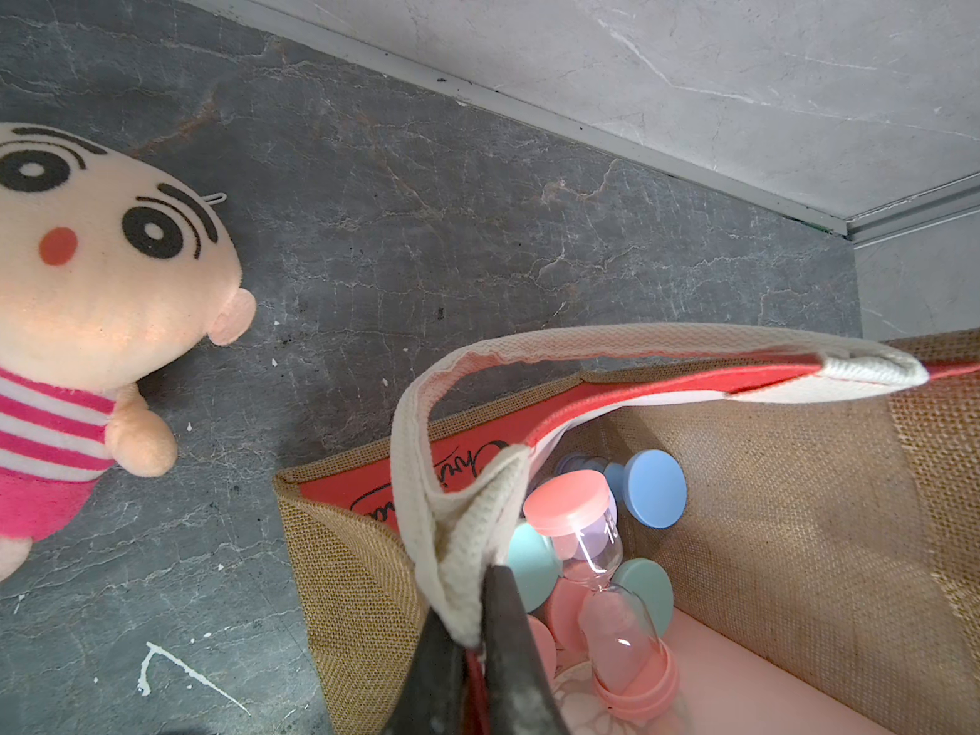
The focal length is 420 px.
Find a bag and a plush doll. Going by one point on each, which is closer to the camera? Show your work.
Bag: pixel (852, 549), depth ≈ 18.9 cm
Plush doll: pixel (79, 262), depth ≈ 16.8 cm
Depths: 16.8 < 18.9
Closer to the camera: plush doll
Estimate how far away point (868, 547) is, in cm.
18.3
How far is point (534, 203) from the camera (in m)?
0.369
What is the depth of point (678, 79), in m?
0.364
